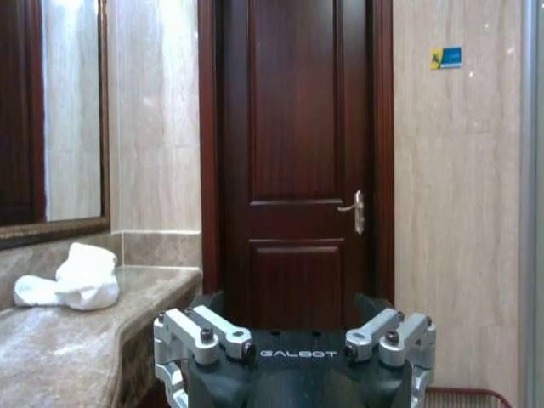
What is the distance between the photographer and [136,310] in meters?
0.767

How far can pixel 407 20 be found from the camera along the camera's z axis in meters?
1.163

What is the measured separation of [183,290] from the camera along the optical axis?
101.8 centimetres

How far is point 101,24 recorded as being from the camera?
3.675 feet

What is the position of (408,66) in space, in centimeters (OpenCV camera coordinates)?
(55.9, -44.1, 116.1)

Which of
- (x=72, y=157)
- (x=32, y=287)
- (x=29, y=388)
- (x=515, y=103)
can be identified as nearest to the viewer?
(x=29, y=388)

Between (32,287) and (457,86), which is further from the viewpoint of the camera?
(457,86)

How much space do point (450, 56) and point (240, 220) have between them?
3.426 feet

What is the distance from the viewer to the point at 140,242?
1.219 m

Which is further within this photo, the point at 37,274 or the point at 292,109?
the point at 292,109

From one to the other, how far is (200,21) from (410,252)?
1.161m

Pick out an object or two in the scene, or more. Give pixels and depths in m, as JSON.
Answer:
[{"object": "towel", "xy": [72, 280], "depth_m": 0.746}]

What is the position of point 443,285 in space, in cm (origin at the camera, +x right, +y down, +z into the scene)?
(70.0, 24.6, 115.1)

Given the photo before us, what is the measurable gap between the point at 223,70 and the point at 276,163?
1.348 feet

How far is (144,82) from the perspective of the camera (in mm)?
1237

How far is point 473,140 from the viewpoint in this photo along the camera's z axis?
114.1 cm

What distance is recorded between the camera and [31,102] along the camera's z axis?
123.8 cm

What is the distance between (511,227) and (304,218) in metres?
0.848
